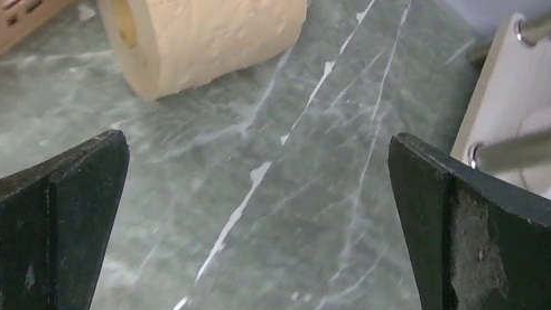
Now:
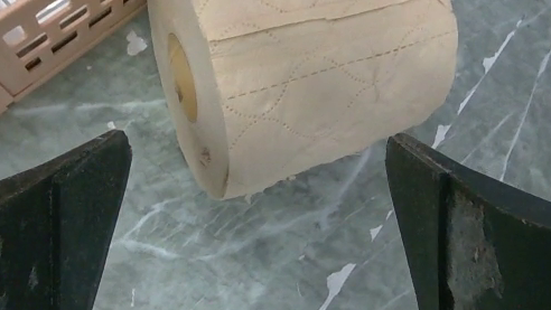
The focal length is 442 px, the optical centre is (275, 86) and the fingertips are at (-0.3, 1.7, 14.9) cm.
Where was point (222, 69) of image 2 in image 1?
out of view
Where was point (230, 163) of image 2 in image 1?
[159, 51]
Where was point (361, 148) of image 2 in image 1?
[251, 51]
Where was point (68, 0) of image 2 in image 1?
out of view
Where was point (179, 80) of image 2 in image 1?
[121, 24]
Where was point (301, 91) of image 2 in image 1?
[200, 1]
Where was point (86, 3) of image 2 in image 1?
out of view
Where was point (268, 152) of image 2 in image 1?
[183, 44]
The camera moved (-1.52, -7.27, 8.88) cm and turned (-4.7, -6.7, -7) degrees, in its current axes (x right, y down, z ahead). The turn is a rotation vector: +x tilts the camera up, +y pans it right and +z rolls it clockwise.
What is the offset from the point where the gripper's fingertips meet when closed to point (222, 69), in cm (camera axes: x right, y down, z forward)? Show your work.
In image 1: out of view, so can't triangulate
Depth by eye ≈ 14.5 cm
Right of the camera = (x - centre x) × depth / focal length = (222 - 275) × 14.5 / 442 = -1.7 cm
Down from the camera = (y - centre y) × depth / focal length = (69 - 86) × 14.5 / 442 = -0.6 cm
Offset = (right, down, depth) - fingertips = (-1.7, -0.6, 14.5) - (-0.3, 1.7, 14.9) = (-1.4, -2.3, -0.4) cm
Between the fingers? maybe
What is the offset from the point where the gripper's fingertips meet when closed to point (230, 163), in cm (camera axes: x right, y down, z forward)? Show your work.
In image 1: (159, 51)
Lens distortion: small
Corrected for the turn = (159, 51) rotated by (4.7, 6.7, 7) degrees = (219, 5)
Disparity in y = 5 - 163 = -158 px
Pixels from centre = 5 - 86 = -81 px
Depth = (focal length × move down - pixels from centre × move ahead) / disparity = (442 × (-7.27) - (-81) × 8.88) / (-158) = (-3213.34 - (-719.28)) / (-158) = -2494.06 / (-158) = 15.8 cm
Right of the camera = (x - centre x) × depth / focal length = (230 - 275) × 15.8 / 442 = -1.6 cm
Down from the camera = (y - centre y) × depth / focal length = (163 - 86) × 15.8 / 442 = 2.8 cm
Offset = (right, down, depth) - fingertips = (-1.6, 2.8, 15.8) - (-0.3, 1.7, 14.9) = (-1.3, 1.1, 0.9) cm
Between the fingers? maybe
